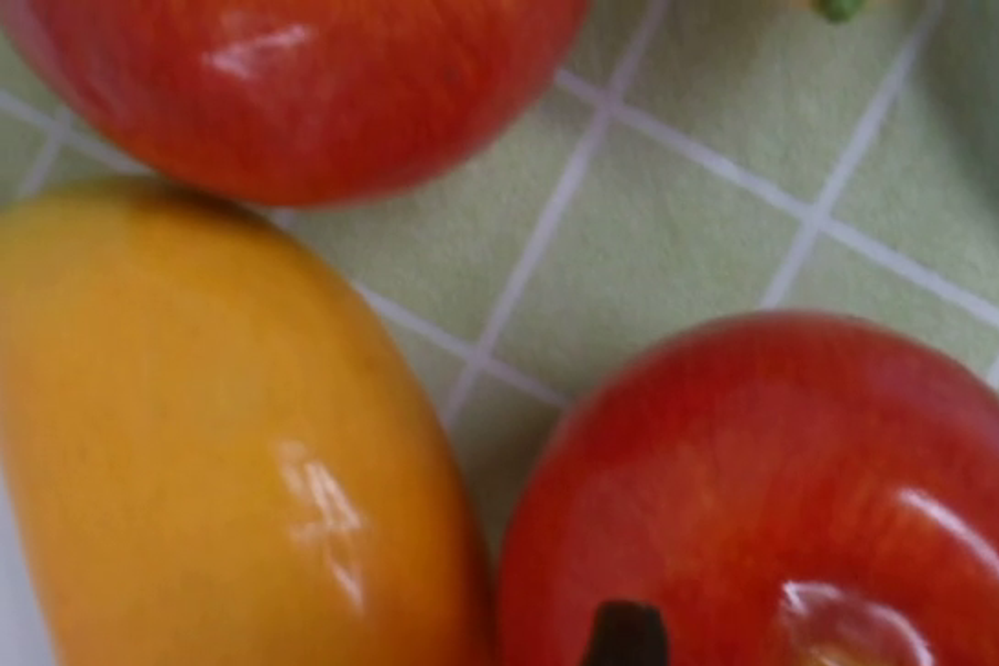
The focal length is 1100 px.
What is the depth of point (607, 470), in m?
0.132
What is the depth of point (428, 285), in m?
0.191
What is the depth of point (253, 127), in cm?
12.8
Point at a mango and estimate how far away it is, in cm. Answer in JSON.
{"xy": [241, 532], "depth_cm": 14.3}
